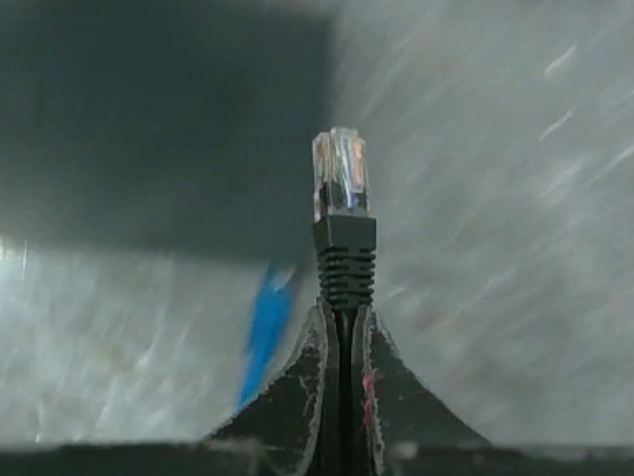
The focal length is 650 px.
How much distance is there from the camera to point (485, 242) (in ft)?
0.90

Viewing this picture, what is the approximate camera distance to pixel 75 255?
254 millimetres

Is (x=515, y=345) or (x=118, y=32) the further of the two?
(x=515, y=345)

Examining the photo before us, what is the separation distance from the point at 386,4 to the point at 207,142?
0.338 ft

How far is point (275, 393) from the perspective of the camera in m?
0.10

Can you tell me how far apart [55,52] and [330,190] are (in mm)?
136

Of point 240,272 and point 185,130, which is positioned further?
point 240,272

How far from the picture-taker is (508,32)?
283 millimetres

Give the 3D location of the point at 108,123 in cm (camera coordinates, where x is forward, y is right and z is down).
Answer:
(23.5, -7.3, -4.0)

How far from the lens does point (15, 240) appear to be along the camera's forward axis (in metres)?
0.23

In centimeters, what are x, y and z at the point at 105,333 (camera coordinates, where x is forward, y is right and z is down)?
(25.3, -8.0, 3.6)

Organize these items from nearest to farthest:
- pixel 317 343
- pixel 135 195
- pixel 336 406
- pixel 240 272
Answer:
pixel 336 406 → pixel 317 343 → pixel 135 195 → pixel 240 272

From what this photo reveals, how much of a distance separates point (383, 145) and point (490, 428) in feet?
0.41

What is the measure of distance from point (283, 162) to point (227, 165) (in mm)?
21

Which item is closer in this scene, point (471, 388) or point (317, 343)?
point (317, 343)

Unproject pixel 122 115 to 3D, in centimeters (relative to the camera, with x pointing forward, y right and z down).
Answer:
(23.6, -6.9, -4.4)

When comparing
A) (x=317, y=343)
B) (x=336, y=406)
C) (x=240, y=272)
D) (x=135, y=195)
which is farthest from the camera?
(x=240, y=272)

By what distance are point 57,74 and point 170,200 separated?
0.06m

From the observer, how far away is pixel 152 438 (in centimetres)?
25.2

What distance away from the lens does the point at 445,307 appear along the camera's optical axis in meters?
0.27

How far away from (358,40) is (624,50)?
0.12 meters

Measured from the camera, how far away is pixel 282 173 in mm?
241

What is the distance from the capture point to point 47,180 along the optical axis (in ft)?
0.76
